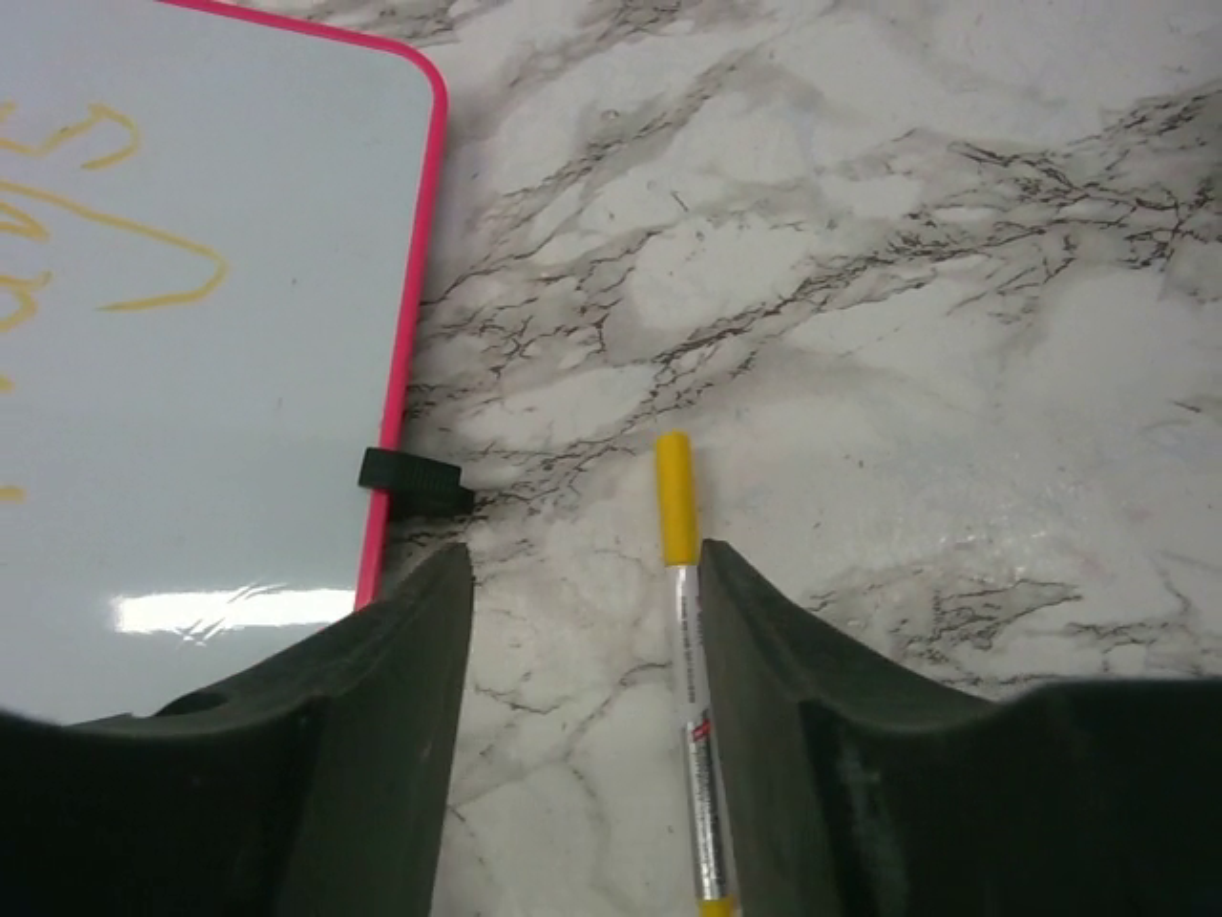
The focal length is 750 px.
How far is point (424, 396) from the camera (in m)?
0.285
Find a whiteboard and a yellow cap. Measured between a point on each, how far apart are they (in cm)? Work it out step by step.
Whiteboard: at (218, 170), depth ≈ 26.2 cm
Yellow cap: at (676, 482), depth ≈ 23.9 cm
Gap in the image plane ≈ 19.3 cm
Depth gap = 26.2 - 23.9 = 2.3 cm
Total distance = sqrt(gap in the image plane^2 + depth gap^2) = sqrt(19.3^2 + 2.3^2) = 19.4 cm
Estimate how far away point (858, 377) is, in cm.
24.5
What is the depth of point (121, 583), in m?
0.216
